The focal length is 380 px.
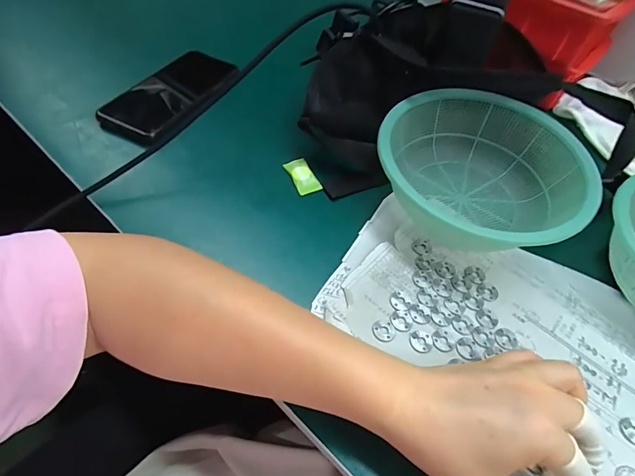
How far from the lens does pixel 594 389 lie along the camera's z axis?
0.921ft

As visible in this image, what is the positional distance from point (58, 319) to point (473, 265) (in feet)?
1.028

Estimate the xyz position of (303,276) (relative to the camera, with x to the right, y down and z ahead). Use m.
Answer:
(-0.012, 0.032, 0.322)

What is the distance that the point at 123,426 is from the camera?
539 millimetres

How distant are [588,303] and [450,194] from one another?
15.2 cm

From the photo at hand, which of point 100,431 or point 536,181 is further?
point 100,431

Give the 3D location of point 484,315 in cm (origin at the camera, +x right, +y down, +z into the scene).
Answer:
(13.6, 6.3, 31.1)

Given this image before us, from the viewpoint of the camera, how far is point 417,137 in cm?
40.6

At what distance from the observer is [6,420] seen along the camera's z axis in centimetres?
23.1

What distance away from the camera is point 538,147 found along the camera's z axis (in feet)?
1.259

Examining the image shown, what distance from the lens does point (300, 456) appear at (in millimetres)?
401

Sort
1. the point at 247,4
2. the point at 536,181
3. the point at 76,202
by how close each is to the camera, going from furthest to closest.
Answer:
1. the point at 247,4
2. the point at 536,181
3. the point at 76,202

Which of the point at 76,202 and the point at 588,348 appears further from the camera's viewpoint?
the point at 76,202

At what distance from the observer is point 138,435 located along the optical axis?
0.542 m

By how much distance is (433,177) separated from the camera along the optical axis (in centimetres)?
40.0

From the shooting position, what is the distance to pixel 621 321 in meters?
0.316

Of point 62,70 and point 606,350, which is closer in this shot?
point 606,350

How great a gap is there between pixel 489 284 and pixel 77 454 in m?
0.576

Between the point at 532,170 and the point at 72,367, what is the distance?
1.419ft

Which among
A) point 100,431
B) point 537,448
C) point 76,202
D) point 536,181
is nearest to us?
point 537,448

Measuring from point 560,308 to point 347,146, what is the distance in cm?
24.0

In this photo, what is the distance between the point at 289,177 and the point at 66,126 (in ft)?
0.858

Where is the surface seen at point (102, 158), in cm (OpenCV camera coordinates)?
(-22.6, -8.4, 40.3)
